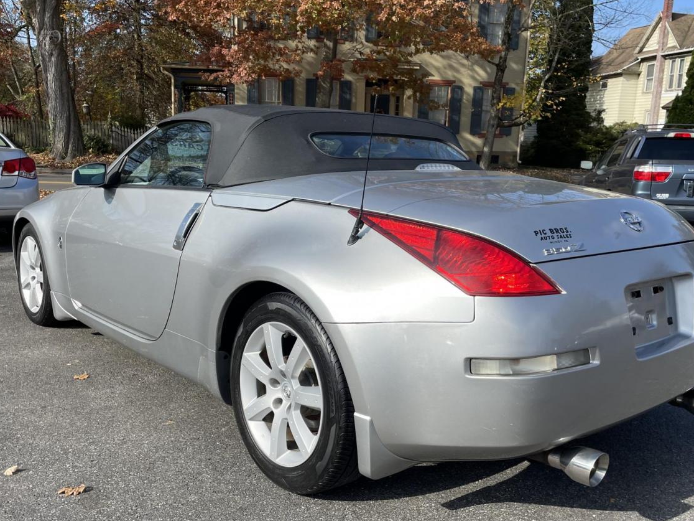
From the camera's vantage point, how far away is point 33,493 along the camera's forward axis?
275 cm

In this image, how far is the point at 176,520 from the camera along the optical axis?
2.57 metres

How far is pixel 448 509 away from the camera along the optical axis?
8.86ft

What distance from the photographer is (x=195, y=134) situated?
367 centimetres

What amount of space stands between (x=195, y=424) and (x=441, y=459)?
1.50 metres

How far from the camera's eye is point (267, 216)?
2912mm

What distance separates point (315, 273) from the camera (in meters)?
2.53

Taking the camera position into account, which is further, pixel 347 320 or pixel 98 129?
pixel 98 129

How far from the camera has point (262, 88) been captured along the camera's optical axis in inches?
1087

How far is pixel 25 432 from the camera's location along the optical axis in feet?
10.9

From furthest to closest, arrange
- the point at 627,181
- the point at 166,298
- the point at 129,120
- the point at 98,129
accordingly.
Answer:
the point at 129,120, the point at 98,129, the point at 627,181, the point at 166,298

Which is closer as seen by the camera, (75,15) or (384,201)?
(384,201)

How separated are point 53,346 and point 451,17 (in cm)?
1822

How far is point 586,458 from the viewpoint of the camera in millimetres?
2356

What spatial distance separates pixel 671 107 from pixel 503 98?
15.5 m

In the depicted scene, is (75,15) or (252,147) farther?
(75,15)

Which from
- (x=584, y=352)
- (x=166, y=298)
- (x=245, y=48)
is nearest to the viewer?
(x=584, y=352)

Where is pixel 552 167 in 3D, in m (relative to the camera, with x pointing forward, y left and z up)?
(31.69, -9.20, 4.14)

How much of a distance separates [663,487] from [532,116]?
2220 cm

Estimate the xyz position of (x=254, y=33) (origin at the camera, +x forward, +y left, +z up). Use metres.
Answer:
(22.06, 2.88, 7.04)

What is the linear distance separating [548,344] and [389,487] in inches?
39.9

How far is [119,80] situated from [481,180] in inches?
1320

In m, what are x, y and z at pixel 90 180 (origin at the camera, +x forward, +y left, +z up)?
(4.03, 1.47, 0.45)
